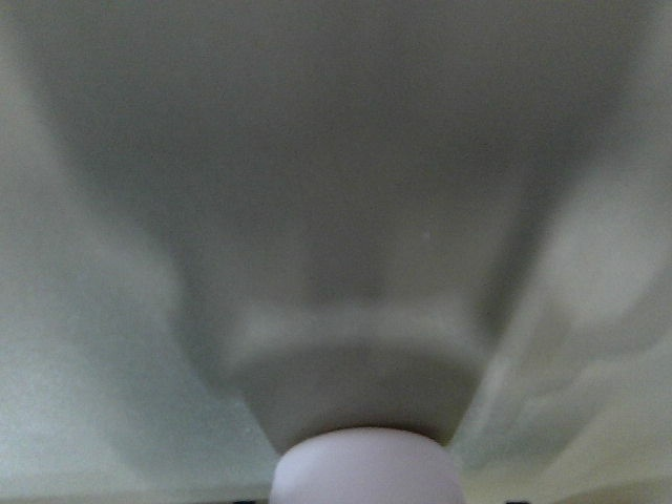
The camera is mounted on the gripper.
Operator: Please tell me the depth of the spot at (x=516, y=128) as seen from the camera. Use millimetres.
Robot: 73 millimeters.
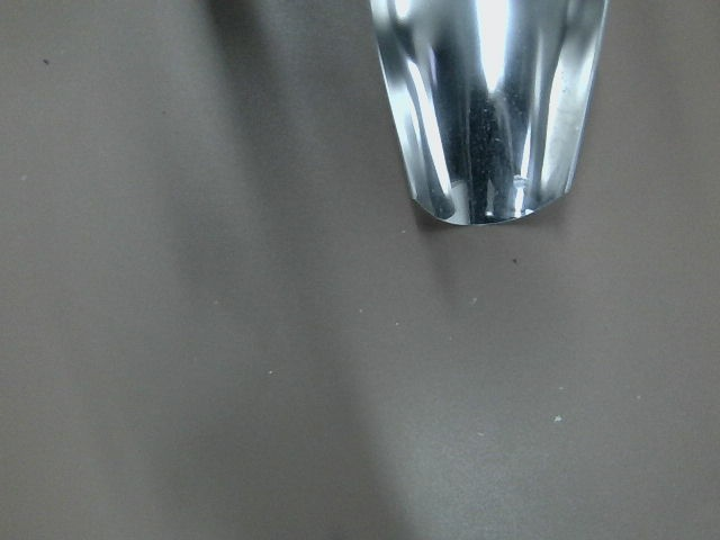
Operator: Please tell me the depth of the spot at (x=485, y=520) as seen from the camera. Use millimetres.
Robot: 258 millimeters.
